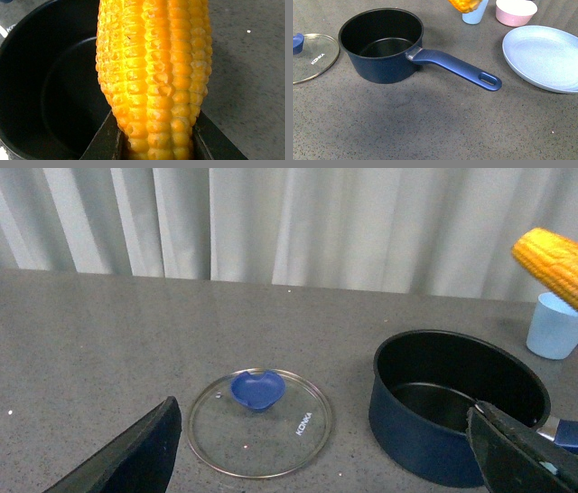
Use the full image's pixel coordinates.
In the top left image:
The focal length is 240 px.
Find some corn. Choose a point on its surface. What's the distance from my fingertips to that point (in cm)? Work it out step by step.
Where the fingertips would meet: pixel (152, 104), depth: about 10.0 cm
Corn: pixel (154, 41), depth: about 7.8 cm
Forward = object depth - fingertip depth = 7.8 - 10.0 = -2.2 cm
Right of the fingertips: about -0.1 cm
Down from the fingertips: about -2.5 cm
Total distance = sqrt(forward^2 + right^2 + down^2) = sqrt((-2.2)^2 + (-0.1)^2 + (-2.5)^2) = 3.3 cm
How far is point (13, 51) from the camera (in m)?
0.260
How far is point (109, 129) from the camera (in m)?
0.077
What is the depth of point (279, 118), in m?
0.248
